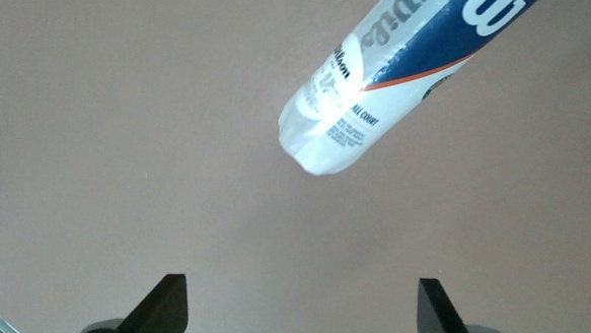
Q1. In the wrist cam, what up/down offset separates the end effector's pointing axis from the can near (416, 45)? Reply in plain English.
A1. You need 4.8 inches up.

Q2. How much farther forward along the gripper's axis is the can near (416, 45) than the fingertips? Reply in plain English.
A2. Approx. 3.7 inches.

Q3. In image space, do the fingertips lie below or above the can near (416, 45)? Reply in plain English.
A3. In the 2D image, the fingertips are below the can near (416, 45).

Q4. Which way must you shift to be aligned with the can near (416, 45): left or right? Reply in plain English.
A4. Right for the can near (416, 45).

